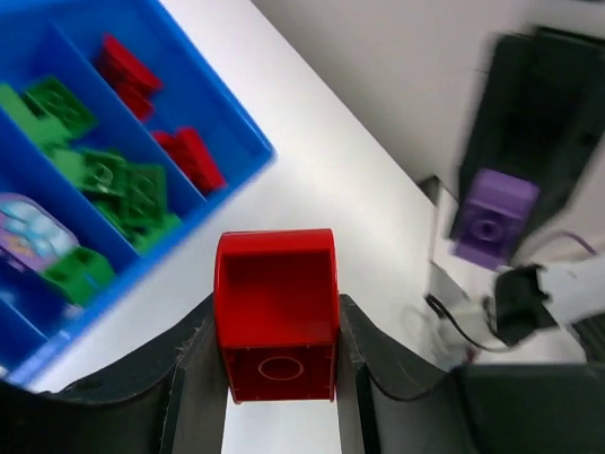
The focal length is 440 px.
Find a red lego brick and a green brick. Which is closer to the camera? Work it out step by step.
Red lego brick: at (277, 277), depth ≈ 12.6 cm
Green brick: at (47, 96), depth ≈ 34.7 cm
Comparison: 12.6 < 34.7
Closer to the camera: red lego brick
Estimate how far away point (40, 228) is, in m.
0.296
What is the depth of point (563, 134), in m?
0.253
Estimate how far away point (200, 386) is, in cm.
9.6
